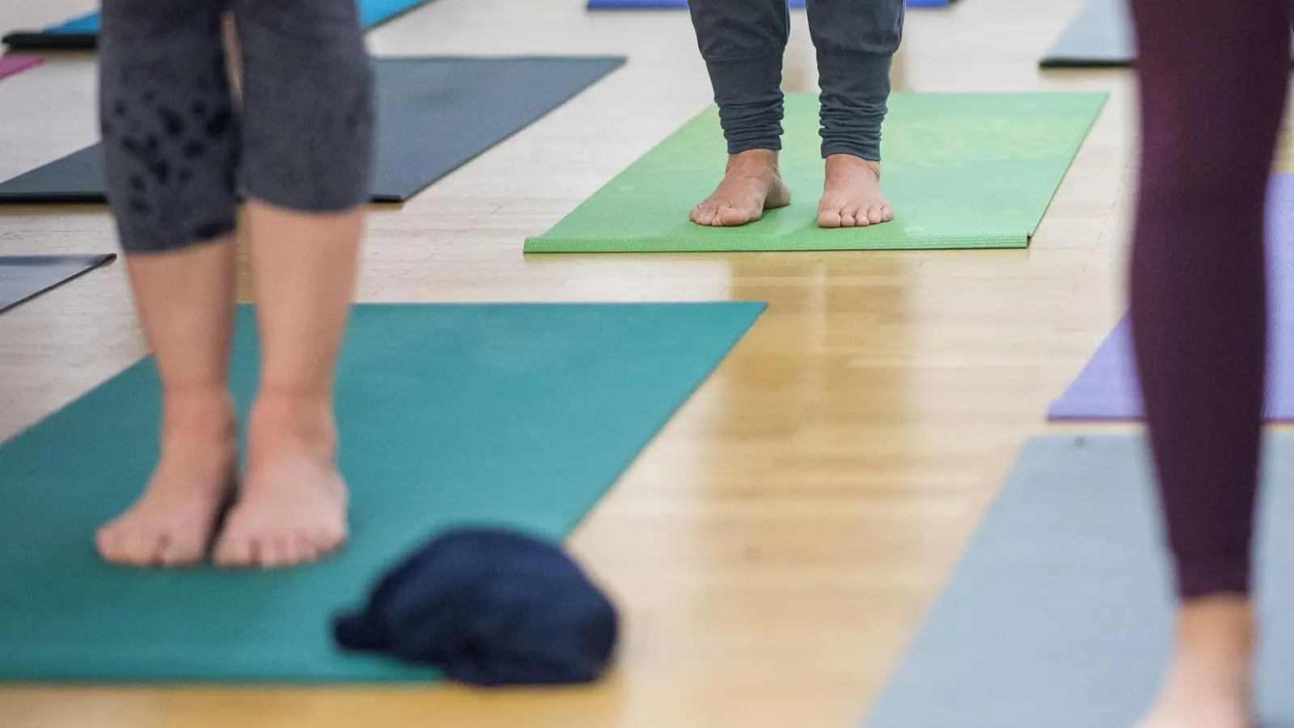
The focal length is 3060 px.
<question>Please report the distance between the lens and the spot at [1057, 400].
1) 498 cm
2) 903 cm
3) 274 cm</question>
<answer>3</answer>
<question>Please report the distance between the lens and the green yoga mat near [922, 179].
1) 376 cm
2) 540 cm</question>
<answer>1</answer>
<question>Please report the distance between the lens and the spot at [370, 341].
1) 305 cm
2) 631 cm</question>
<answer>1</answer>
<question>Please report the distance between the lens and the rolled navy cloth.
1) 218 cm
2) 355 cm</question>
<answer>1</answer>
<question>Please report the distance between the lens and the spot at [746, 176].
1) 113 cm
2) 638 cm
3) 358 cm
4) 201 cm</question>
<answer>3</answer>
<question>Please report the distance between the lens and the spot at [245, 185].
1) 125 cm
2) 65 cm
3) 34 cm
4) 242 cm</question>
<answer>4</answer>
